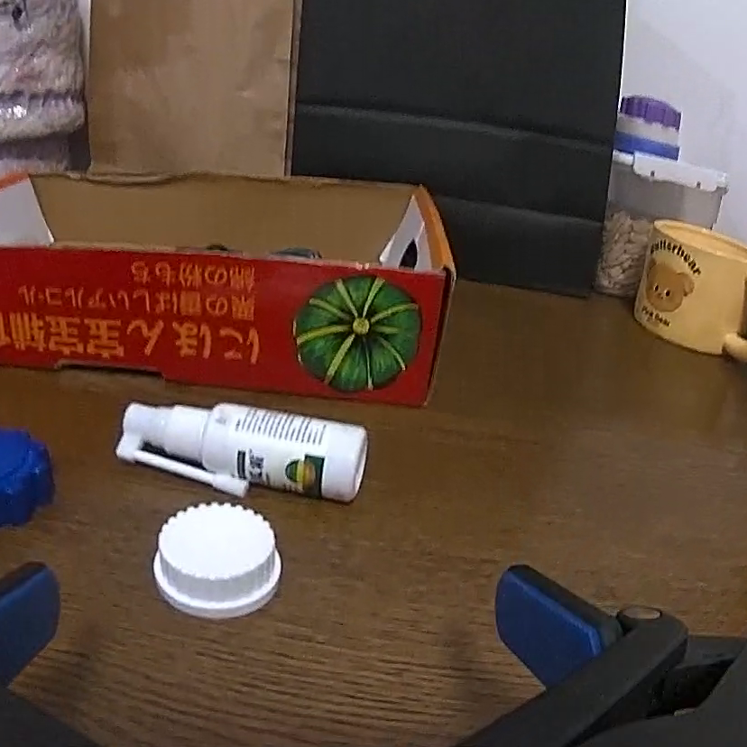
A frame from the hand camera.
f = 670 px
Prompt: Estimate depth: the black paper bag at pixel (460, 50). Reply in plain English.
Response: From the viewpoint of this photo, the black paper bag at pixel (460, 50) is 44.6 cm away.

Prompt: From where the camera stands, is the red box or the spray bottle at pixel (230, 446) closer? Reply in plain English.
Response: Comparing the red box with the spray bottle at pixel (230, 446), the nearer to the camera is the spray bottle.

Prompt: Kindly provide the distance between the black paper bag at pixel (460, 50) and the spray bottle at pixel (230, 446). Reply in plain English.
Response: The actual distance between the black paper bag at pixel (460, 50) and the spray bottle at pixel (230, 446) is close to 38.0 cm.

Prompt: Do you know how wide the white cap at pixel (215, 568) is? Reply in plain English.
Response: Width-wise, the white cap at pixel (215, 568) comes in at 4.0 cm.

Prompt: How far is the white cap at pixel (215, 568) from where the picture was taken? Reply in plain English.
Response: The distance from the camera to the white cap at pixel (215, 568) is 20.2 cm.

